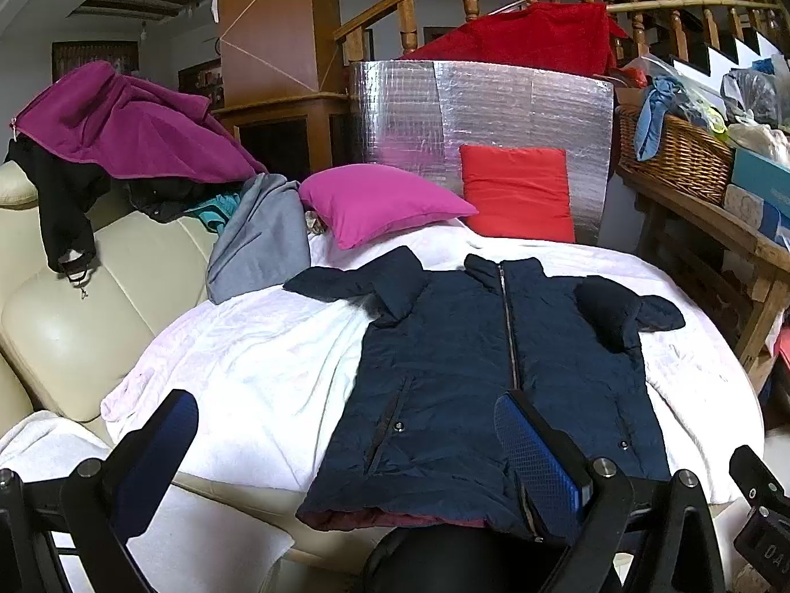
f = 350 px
Check whether the grey cloth seen at 262,246 measures more than 0.42 m from side to side.

no

Say the depth of the magenta garment seen at 132,127. Answer in m.

~0.585 m

Which is closer to the camera if you compare the red cushion seen at 517,191 and the white sheet seen at 269,362?

the white sheet

